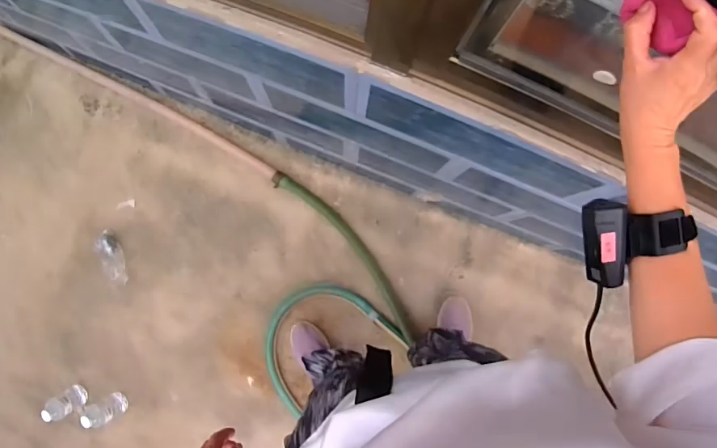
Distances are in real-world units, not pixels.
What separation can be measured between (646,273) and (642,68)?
164 millimetres

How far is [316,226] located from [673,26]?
3.705ft

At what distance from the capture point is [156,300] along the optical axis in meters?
1.32

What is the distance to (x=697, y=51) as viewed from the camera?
268mm

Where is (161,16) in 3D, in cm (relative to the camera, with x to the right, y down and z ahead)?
(-31.7, -30.4, 67.6)

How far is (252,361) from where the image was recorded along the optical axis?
1.33 meters

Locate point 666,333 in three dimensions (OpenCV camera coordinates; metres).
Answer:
(0.241, 0.092, 0.336)

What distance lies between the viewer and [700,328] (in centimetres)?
32.8

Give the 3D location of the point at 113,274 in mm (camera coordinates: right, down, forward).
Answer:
(-704, 145, 1289)

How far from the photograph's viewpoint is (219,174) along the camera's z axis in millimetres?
1359

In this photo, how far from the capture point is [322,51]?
2.069 feet

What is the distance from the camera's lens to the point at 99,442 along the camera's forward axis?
1.27m

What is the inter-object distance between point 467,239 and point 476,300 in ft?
0.57

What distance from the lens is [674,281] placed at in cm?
33.3

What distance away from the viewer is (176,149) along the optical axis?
53.44 inches
